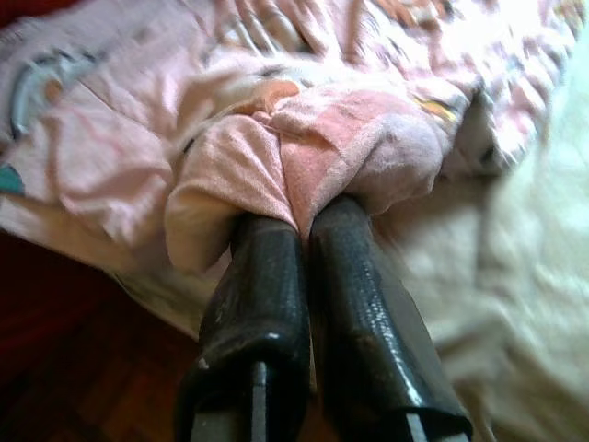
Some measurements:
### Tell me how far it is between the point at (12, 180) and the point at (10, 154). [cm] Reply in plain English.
Straight-line distance, the point at (12, 180) to the point at (10, 154): 4.3 centimetres.

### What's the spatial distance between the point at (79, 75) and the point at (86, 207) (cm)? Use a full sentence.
Measured point to point, the point at (79, 75) and the point at (86, 207) are 22.5 centimetres apart.

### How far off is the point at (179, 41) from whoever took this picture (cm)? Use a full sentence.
The range from the camera to the point at (179, 41) is 60.4 centimetres.

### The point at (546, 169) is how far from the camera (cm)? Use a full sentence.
The distance from the camera to the point at (546, 169) is 40.1 centimetres.

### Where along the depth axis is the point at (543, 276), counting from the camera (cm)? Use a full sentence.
The distance from the camera to the point at (543, 276) is 33.7 centimetres.

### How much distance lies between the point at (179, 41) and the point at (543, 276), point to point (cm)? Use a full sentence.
The 3D distance between the point at (179, 41) and the point at (543, 276) comes to 60.3 centimetres.

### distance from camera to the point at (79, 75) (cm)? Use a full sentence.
From the look of it, the point at (79, 75) is 53.9 centimetres from the camera.

